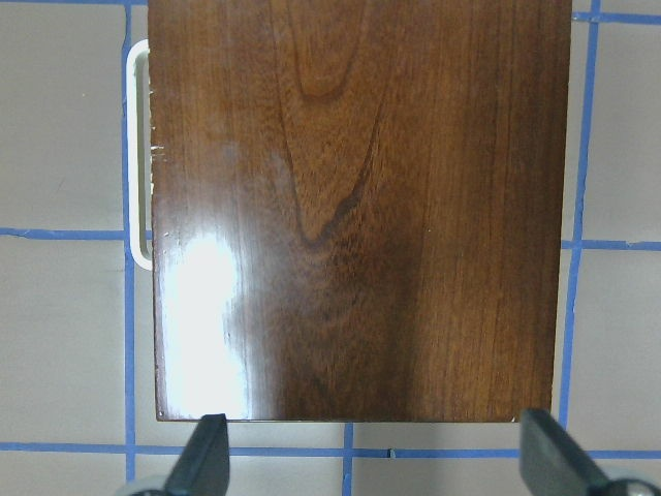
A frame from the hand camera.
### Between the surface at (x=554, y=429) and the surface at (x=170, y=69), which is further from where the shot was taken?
the surface at (x=170, y=69)

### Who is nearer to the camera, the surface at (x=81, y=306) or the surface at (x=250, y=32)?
the surface at (x=250, y=32)

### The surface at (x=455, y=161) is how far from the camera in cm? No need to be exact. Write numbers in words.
thirty centimetres

